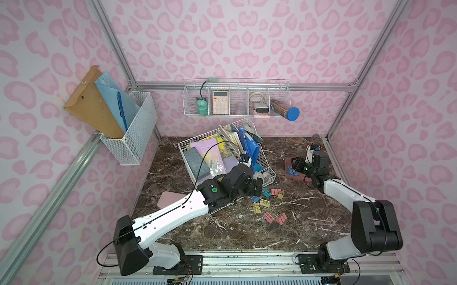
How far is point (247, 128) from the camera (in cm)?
97.9
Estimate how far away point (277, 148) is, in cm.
116.6
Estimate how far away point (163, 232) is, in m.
0.439
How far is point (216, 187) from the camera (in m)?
0.513
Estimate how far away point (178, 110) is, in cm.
110.9
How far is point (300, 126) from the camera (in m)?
1.211
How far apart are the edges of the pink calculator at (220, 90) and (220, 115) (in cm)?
13.2
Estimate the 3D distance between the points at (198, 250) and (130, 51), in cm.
98.7
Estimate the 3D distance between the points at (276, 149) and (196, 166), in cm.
59.0
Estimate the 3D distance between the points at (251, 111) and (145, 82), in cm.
59.0
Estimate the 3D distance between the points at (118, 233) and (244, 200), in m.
0.614
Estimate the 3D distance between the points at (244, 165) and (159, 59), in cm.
71.3
